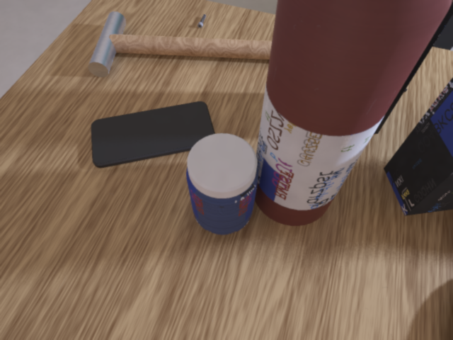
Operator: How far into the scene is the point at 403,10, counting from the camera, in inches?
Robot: Estimated at 5.9 inches.
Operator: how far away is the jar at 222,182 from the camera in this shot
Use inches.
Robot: 10.7 inches.
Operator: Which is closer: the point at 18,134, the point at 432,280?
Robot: The point at 432,280 is closer.
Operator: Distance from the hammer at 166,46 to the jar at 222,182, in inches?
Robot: My estimate is 11.1 inches.
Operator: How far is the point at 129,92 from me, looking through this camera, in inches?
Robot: Roughly 17.8 inches from the viewpoint.
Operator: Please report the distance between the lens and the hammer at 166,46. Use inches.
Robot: It's 18.6 inches away.
